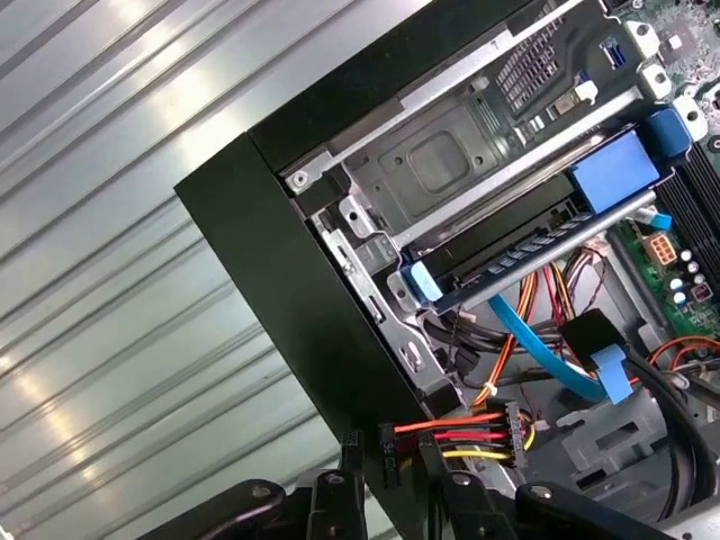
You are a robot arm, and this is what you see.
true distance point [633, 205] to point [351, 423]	14.2 centimeters
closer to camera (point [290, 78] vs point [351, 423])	Point [351, 423]
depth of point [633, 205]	17.7 centimeters
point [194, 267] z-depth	35.7 centimeters
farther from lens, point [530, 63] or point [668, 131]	Point [530, 63]
